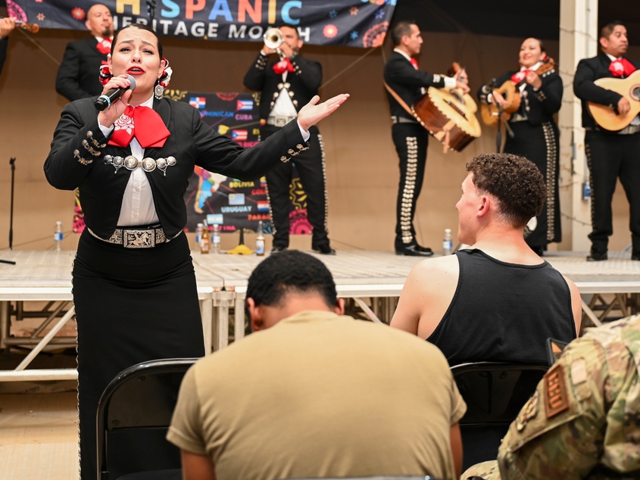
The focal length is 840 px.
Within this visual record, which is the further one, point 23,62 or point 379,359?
point 23,62

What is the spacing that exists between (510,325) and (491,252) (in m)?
0.21

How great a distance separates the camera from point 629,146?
6279mm

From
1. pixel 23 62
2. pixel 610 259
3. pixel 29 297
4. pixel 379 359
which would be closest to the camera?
pixel 379 359

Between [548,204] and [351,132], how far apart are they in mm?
2426

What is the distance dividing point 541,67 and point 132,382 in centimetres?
550

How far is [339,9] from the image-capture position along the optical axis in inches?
304

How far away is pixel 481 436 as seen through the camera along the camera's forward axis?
2.07 metres

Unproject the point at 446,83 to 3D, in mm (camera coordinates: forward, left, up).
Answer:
(6600, -991, 1225)

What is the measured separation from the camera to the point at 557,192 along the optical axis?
720cm

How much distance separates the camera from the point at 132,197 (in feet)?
8.83

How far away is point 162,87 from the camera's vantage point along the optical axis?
2905 mm

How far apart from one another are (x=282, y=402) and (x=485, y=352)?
0.91 meters

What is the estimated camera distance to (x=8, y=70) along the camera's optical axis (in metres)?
7.87

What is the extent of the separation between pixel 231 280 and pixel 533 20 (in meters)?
5.70

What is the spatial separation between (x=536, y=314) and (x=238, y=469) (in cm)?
106

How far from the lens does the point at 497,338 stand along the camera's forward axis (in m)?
2.08

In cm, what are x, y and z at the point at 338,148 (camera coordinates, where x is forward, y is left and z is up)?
(874, -20, 95)

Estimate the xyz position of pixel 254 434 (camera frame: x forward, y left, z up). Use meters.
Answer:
(1.30, 0.10, -0.30)

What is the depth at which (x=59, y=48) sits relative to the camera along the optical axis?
7876mm

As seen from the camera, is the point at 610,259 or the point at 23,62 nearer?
the point at 610,259

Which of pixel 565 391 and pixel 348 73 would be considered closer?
pixel 565 391

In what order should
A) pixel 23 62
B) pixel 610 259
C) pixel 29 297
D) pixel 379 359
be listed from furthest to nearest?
pixel 23 62, pixel 610 259, pixel 29 297, pixel 379 359
